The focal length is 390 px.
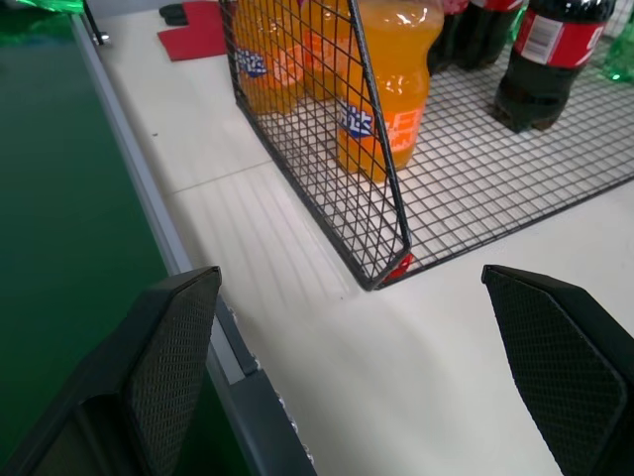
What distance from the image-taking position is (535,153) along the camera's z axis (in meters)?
0.336

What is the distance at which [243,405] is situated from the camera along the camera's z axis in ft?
0.421

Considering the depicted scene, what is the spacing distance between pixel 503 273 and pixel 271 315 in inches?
6.26

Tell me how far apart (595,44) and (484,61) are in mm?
137

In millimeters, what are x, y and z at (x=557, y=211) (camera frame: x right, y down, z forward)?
(178, -24, 288)

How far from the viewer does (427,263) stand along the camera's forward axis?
256 millimetres

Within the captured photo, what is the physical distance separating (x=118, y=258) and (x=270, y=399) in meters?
0.093

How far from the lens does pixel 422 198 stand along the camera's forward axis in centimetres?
29.5

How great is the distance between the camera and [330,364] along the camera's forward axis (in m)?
0.212

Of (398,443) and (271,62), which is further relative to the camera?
(271,62)

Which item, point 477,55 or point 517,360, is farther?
point 477,55

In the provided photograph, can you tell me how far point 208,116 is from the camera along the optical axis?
36.6 cm

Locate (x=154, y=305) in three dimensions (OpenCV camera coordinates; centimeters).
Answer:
(-3.1, 1.2, 7.3)

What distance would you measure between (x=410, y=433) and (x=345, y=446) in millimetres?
33

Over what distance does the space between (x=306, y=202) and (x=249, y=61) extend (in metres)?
0.131

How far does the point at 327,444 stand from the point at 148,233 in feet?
0.430

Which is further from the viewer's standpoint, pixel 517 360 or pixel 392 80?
pixel 392 80

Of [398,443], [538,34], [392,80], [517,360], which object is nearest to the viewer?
[517,360]

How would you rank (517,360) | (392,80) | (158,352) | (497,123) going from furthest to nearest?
(497,123), (392,80), (517,360), (158,352)

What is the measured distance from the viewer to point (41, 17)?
1.141 feet

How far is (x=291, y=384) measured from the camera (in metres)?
0.205

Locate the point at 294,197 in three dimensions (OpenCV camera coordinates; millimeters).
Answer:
(-18, -35, 297)

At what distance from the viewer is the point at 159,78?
40.8 cm
